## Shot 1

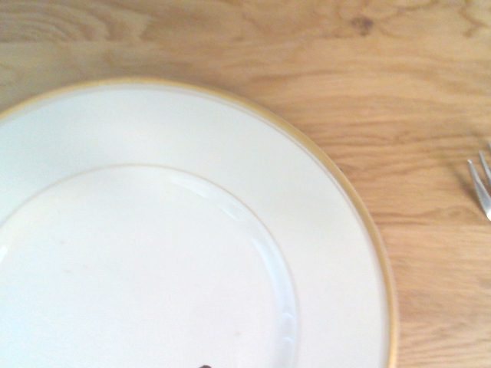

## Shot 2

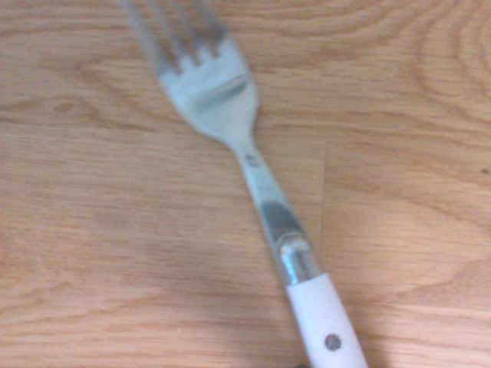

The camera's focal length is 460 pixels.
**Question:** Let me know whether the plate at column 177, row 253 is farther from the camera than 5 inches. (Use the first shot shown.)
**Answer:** Yes.

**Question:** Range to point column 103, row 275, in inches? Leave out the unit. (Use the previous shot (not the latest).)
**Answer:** 9.4

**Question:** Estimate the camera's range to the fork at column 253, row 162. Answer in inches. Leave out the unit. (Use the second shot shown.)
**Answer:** 6.0

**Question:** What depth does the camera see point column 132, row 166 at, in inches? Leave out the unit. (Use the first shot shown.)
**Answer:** 9.3

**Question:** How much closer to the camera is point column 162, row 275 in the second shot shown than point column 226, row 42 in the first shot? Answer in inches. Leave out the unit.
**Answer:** 3.0

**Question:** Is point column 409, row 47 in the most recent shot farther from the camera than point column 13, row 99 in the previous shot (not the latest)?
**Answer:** No.

